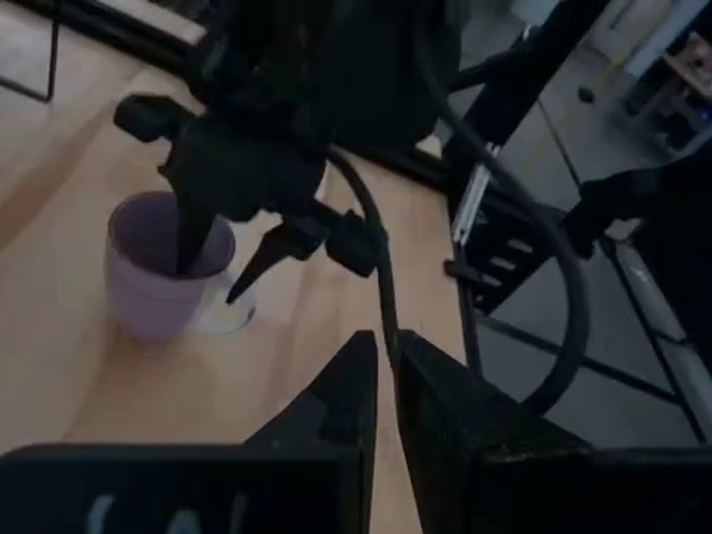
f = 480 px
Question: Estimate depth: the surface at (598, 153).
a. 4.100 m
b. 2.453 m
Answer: a

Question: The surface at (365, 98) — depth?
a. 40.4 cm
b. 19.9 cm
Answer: b

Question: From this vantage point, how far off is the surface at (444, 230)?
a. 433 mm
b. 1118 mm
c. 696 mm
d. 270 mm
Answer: c

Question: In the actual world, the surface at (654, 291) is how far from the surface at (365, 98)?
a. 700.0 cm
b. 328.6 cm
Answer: b

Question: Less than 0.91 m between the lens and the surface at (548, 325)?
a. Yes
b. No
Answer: b

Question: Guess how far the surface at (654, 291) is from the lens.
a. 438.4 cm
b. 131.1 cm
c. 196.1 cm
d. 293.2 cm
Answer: d

